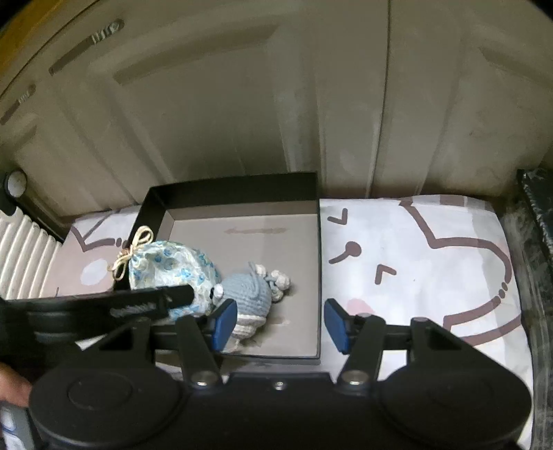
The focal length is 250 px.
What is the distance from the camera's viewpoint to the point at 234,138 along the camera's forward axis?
24.5cm

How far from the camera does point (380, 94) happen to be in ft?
0.61

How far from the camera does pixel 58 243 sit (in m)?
0.37

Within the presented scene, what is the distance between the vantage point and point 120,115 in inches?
8.41

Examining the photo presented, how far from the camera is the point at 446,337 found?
0.229 feet

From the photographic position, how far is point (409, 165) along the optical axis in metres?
0.25

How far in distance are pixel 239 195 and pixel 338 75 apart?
171 millimetres

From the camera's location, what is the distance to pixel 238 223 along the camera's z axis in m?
0.31

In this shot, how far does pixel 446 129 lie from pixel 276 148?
0.18m

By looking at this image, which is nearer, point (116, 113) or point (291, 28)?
point (291, 28)

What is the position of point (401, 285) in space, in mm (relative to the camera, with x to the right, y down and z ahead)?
(122, 43, 234)

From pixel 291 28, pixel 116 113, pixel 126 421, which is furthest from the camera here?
pixel 116 113

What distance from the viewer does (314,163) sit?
0.27m

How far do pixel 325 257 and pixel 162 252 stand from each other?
0.17 metres

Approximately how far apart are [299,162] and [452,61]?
0.626 ft

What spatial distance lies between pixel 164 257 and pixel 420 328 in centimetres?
21.9

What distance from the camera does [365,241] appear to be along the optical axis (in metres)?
0.27

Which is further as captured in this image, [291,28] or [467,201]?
[467,201]

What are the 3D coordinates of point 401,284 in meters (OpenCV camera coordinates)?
(0.123, 0.042, 0.235)

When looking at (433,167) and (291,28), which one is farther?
(433,167)

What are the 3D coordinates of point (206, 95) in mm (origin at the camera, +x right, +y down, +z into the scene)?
(-67, -135, 202)

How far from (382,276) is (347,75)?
19.2cm

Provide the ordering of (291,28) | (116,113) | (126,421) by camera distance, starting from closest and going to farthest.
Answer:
(126,421) → (291,28) → (116,113)
